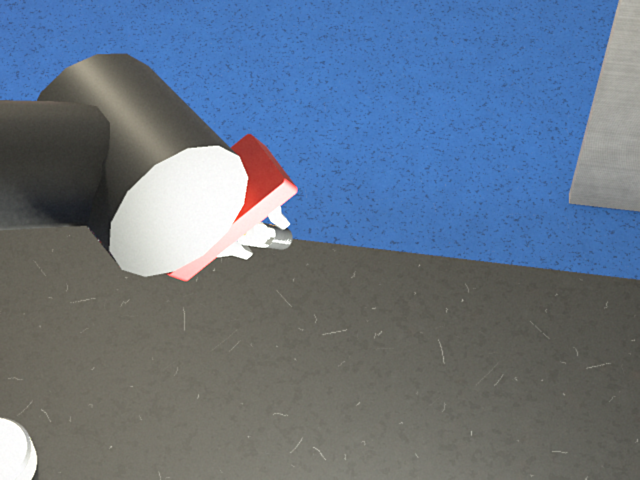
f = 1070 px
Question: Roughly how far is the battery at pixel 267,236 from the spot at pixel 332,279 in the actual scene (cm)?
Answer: roughly 46.5 centimetres

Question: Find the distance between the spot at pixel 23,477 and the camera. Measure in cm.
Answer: roughly 106.6 centimetres

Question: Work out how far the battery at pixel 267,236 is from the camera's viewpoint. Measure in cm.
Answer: roughly 80.0 centimetres

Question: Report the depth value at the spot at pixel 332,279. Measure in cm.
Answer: roughly 126.0 centimetres

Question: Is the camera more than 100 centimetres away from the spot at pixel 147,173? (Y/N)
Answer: N

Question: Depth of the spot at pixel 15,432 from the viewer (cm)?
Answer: roughly 108.4 centimetres

